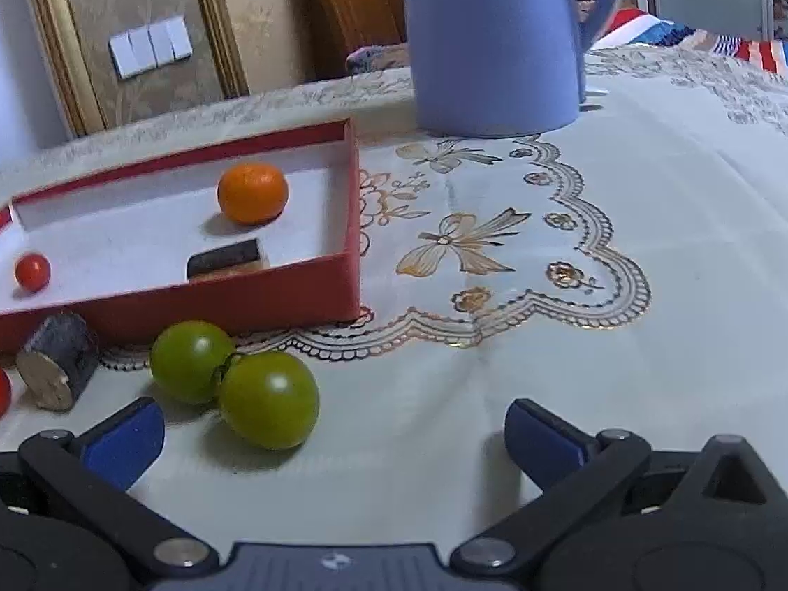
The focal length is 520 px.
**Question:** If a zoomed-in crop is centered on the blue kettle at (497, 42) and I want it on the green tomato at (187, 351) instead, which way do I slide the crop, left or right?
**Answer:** left

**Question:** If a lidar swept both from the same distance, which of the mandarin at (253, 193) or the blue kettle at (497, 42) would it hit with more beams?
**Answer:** the blue kettle

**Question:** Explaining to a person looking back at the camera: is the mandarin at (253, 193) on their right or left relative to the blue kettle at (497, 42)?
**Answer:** right

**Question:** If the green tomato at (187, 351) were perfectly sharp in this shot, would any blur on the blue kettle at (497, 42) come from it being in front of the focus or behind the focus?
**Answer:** behind the focus

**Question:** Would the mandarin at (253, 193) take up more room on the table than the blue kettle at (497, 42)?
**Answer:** no

